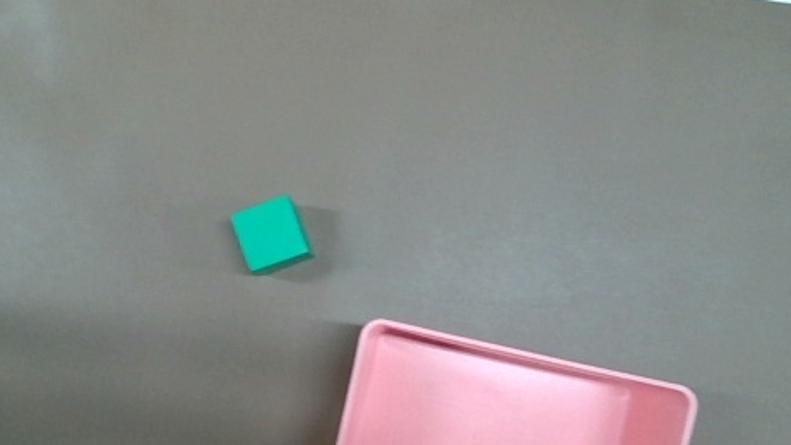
The estimated width of the green cube @ (267,228) is 52 mm.
